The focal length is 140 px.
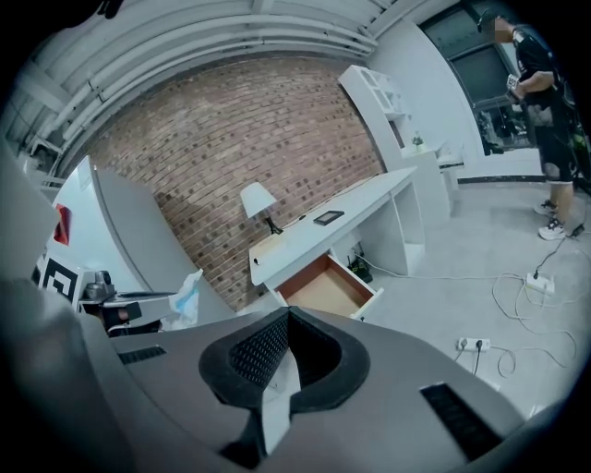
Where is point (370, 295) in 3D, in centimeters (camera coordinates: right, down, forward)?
(28.8, 21.9, 46.5)

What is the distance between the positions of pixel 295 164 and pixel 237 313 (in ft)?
4.288

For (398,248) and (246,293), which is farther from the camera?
(246,293)

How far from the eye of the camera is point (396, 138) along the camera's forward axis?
1.474 m

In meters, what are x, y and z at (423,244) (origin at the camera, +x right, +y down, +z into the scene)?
(1.112, 0.065, 0.950)

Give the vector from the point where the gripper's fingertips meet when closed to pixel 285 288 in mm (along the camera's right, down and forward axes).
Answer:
(-31, 183, 507)

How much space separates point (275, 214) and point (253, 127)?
0.736 metres

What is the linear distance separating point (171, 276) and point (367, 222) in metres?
1.275

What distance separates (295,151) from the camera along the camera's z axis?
3.482 ft

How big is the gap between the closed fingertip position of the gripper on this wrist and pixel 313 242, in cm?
43.7

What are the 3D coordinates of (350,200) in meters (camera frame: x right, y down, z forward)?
(0.329, -0.210, 0.773)

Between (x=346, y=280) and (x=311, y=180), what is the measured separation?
34.14 inches

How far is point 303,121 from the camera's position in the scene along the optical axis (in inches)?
41.30

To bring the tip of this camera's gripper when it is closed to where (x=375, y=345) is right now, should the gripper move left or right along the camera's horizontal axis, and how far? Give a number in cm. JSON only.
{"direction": "right", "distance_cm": 4.9}

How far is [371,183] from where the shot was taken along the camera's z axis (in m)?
0.908

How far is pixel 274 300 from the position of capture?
3.617ft

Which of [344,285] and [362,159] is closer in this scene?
[344,285]

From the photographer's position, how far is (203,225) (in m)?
0.886

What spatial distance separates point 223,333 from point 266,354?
3.3 cm

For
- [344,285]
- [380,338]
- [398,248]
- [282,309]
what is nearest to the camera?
[380,338]

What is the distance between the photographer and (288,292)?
2.062 feet

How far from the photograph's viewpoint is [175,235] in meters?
0.819

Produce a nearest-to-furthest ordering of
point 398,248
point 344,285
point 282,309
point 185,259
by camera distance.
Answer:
1. point 282,309
2. point 344,285
3. point 185,259
4. point 398,248

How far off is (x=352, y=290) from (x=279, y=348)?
57.9 centimetres

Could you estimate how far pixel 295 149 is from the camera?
105.6cm

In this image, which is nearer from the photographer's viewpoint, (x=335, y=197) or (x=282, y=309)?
(x=282, y=309)

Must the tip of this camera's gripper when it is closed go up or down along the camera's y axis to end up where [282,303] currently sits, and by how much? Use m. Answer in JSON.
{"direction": "down", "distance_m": 0.223}
